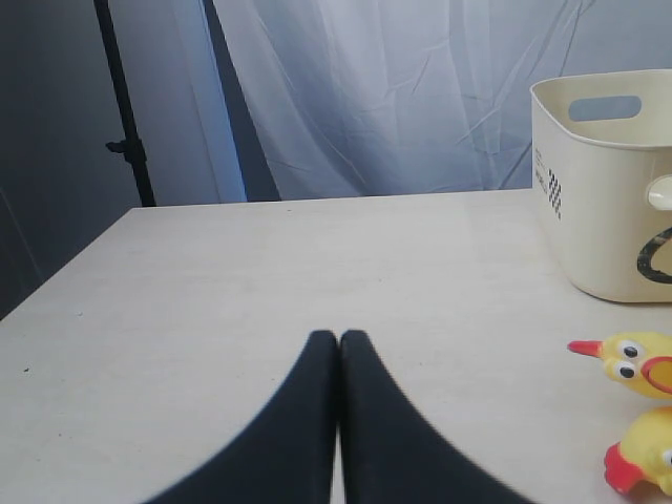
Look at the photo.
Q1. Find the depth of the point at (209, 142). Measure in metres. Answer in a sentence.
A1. Along the camera's viewing axis, the point at (209, 142) is 1.089 metres out.

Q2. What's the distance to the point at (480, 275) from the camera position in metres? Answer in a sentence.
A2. The depth of the point at (480, 275) is 0.508 metres.

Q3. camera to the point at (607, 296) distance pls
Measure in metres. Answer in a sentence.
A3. The image puts the point at (607, 296) at a depth of 0.436 metres.

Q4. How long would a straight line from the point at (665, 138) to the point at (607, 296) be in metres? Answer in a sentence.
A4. The point at (607, 296) lies at a distance from the point at (665, 138) of about 0.233 metres.

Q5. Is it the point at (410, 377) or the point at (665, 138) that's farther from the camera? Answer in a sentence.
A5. Of the point at (410, 377) and the point at (665, 138), the more distant from the viewpoint is the point at (665, 138).

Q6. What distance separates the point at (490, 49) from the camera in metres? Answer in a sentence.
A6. The point at (490, 49) sits 0.739 metres from the camera.

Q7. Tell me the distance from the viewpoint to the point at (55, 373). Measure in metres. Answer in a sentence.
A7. From where the picture was taken, the point at (55, 373) is about 0.447 metres away.

